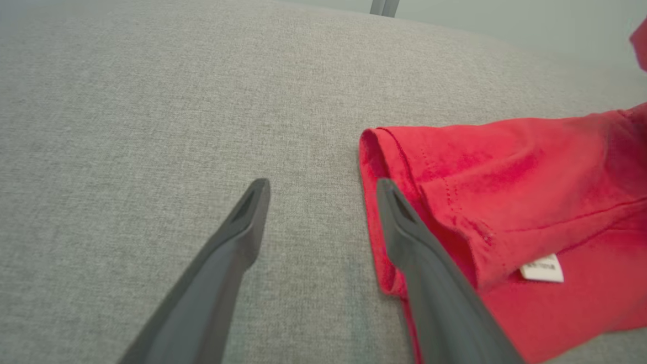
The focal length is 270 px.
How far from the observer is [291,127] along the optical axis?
7.09 inches

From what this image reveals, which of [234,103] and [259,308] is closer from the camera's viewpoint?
[259,308]

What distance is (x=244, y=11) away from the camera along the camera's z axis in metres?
0.296

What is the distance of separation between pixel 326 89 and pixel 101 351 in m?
0.201

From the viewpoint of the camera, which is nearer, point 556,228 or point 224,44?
point 556,228

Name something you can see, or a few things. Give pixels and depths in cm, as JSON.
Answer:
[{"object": "garment", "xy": [514, 170], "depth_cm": 15.8}]

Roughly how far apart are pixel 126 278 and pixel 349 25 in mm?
321

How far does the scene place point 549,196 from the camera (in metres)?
0.145

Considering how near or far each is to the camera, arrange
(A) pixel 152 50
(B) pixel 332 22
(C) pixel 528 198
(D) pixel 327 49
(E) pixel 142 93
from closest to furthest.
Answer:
(C) pixel 528 198, (E) pixel 142 93, (A) pixel 152 50, (D) pixel 327 49, (B) pixel 332 22

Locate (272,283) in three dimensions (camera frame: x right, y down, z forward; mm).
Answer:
(-23, 47, 125)

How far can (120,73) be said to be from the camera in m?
0.190

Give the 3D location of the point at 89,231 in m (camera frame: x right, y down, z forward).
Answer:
(-0.112, 0.024, 0.123)

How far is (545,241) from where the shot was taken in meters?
0.131

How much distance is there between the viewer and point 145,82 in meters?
0.188

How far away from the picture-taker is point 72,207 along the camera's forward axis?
127 mm

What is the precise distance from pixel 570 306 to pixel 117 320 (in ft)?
0.691

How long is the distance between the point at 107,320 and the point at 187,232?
1.83 inches

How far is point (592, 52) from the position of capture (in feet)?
2.451
